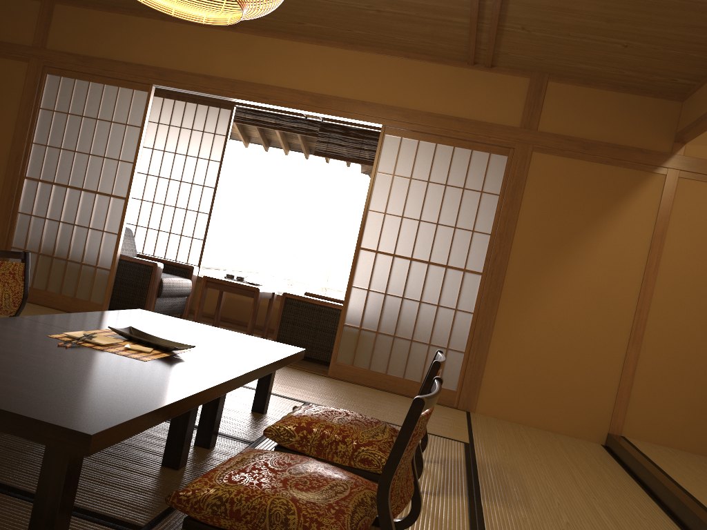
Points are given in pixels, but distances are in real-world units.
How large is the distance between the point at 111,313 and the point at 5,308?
0.70m

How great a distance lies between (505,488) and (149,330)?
1800 mm

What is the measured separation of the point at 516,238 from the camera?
4420 millimetres

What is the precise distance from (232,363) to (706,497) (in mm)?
2452

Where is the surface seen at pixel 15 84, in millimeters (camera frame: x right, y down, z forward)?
(-2818, -1607, 5103)

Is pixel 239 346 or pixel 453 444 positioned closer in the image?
pixel 239 346

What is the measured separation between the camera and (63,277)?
5.02 meters

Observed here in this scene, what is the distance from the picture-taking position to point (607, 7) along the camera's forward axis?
3287 millimetres

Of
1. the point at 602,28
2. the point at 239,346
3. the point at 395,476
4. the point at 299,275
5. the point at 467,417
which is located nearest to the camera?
the point at 395,476

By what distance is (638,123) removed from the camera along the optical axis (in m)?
4.30

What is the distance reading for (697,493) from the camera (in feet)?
10.2

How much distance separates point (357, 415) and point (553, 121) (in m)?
2.71

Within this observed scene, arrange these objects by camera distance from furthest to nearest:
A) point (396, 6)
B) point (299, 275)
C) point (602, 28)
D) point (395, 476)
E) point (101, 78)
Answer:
point (299, 275) → point (101, 78) → point (396, 6) → point (602, 28) → point (395, 476)

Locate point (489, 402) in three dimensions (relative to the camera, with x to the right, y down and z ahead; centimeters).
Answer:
(98, 91, 443)

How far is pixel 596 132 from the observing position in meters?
4.34

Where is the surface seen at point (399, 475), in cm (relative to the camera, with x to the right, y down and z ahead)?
(13, 57, 174)

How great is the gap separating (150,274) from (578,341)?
3.48 metres

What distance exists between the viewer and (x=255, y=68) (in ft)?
15.6

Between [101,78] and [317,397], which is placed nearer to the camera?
[317,397]

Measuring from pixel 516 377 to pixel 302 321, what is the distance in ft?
5.72

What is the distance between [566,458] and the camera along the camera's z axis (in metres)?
3.66

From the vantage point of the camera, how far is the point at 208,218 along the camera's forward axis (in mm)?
6578

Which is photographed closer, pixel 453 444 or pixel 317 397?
pixel 453 444
